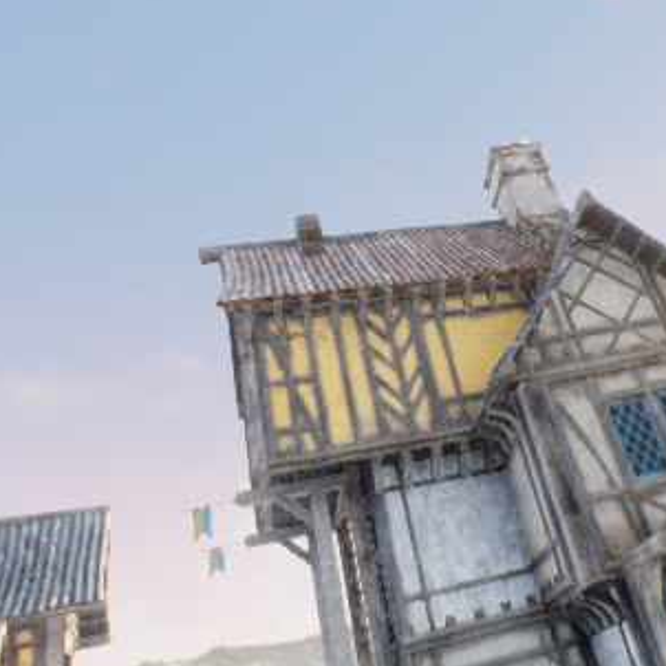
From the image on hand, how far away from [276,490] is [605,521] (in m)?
5.50

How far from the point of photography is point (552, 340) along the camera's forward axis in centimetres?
1115

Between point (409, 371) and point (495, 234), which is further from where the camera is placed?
point (495, 234)

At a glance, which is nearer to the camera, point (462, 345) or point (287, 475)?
point (287, 475)

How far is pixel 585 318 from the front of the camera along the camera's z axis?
11.4 m

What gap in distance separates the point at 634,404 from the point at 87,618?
17080mm

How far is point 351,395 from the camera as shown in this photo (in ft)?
41.0

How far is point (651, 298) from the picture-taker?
11.5 meters

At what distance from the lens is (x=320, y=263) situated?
15226 millimetres

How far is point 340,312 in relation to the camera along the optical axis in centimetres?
1339

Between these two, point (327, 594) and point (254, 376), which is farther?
point (254, 376)

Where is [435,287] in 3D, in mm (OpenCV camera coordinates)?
(2057, -874, 13507)

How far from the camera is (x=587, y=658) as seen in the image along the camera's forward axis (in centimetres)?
1099

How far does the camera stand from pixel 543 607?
11.3 meters

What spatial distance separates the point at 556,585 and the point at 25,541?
14.5 meters

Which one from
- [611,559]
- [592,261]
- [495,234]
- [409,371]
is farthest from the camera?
[495,234]

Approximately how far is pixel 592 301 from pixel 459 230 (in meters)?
5.88

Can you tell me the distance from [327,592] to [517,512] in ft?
11.3

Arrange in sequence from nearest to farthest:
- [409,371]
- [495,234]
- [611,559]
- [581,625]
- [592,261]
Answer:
[611,559] → [581,625] → [592,261] → [409,371] → [495,234]

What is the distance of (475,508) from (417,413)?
6.30ft

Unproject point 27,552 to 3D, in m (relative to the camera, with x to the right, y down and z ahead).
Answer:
(-7.33, 5.40, 19.25)

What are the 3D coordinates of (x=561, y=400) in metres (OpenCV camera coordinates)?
(3.60, 1.06, 10.65)

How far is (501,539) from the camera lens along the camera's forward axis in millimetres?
11934
